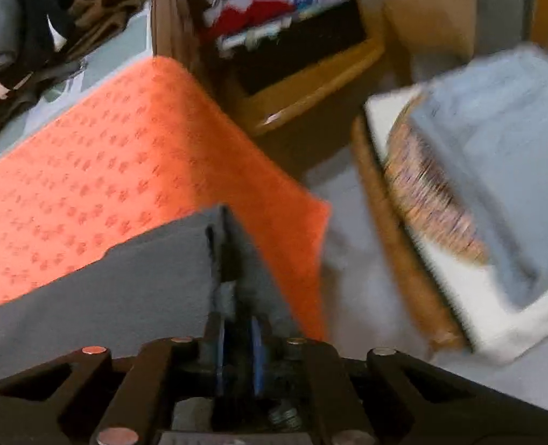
distance from camera to the spot at pixel (x=426, y=150):
58 cm.
more distant of the spot at pixel (x=366, y=271) / the wooden chair @ (x=407, y=251):
The spot at pixel (x=366, y=271).
the spot at pixel (x=407, y=210) or the spot at pixel (x=258, y=12) farther away:
The spot at pixel (x=258, y=12).
depth of the spot at pixel (x=287, y=368):
9 cm.
the spot at pixel (x=547, y=312) depth from viewpoint:
43 cm.
